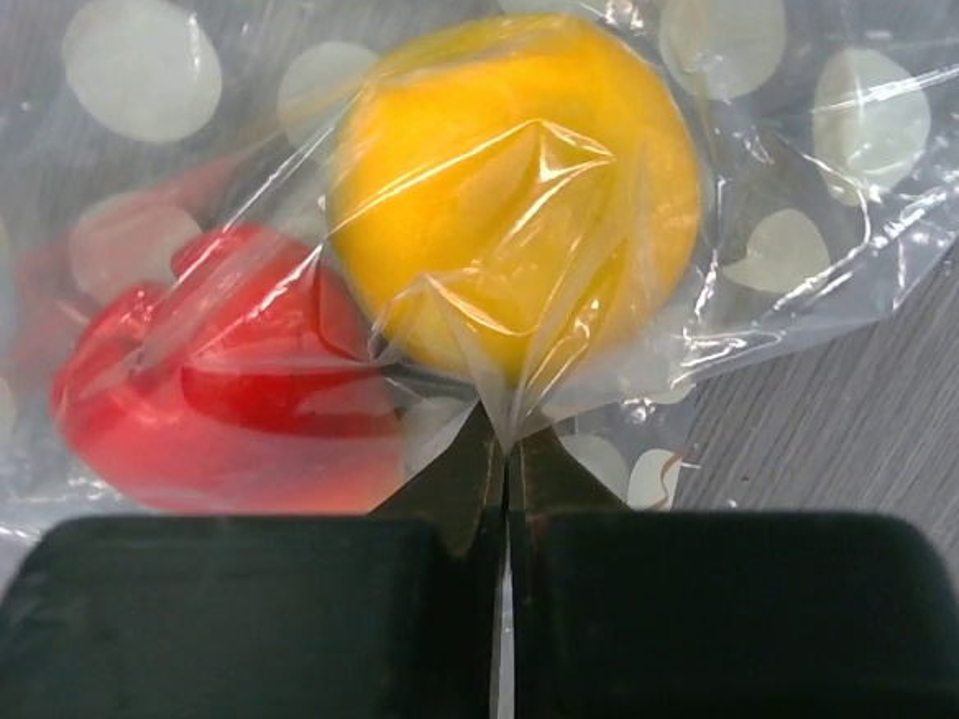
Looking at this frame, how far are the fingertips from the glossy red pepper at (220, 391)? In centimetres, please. 6.3 cm
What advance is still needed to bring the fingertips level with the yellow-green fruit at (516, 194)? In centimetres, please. 1.2 cm
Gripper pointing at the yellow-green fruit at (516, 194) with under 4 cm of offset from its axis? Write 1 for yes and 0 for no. 0
